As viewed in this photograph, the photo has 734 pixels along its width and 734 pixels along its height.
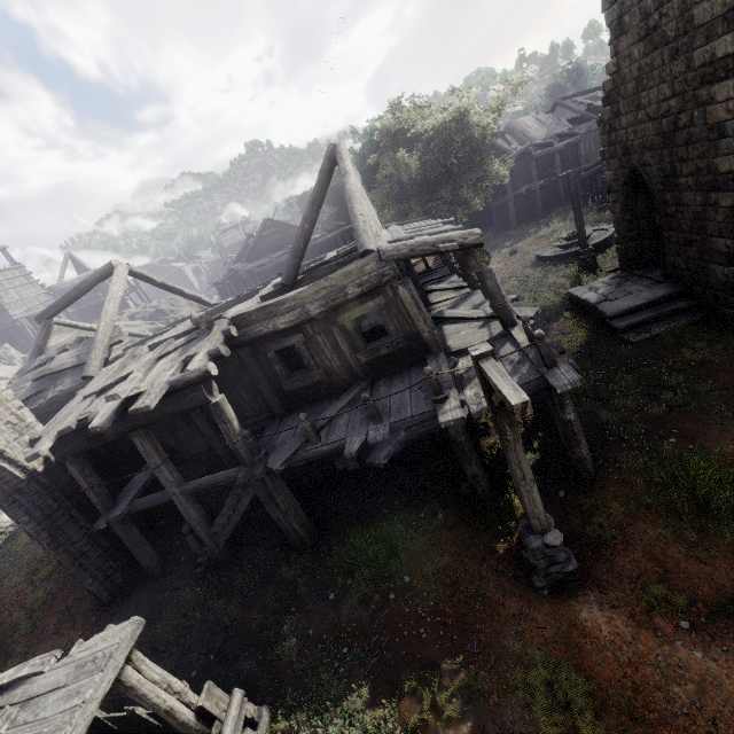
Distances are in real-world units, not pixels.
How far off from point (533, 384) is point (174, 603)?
10.4m

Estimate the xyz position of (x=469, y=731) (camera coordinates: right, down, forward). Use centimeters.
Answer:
(151, 534, 538)

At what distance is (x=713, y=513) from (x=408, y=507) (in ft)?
19.6

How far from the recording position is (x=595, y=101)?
112 ft

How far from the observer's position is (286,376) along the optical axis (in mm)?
10383

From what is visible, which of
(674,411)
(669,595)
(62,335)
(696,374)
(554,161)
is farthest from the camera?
(554,161)

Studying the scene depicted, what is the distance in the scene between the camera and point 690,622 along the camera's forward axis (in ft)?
18.0

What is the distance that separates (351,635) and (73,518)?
8.23m

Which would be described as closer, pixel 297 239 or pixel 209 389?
pixel 209 389

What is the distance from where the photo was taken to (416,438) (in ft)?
26.4

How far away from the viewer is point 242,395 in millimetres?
10719

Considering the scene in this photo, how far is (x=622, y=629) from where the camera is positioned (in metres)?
5.61

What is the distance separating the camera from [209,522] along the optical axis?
986 centimetres

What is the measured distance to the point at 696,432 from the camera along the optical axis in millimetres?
8031

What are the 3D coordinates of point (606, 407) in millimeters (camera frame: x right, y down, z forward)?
(6429, 1095, 9867)

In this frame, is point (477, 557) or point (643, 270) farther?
point (643, 270)

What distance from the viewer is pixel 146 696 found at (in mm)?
5023

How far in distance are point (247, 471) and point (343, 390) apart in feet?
10.8

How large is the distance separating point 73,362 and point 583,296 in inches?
733

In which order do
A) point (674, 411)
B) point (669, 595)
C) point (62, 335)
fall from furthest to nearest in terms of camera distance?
point (62, 335) → point (674, 411) → point (669, 595)

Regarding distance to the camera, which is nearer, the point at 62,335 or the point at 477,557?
the point at 477,557

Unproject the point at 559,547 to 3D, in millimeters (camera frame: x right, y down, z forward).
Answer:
(3247, 3053, 6203)

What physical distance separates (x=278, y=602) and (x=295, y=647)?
4.12 feet
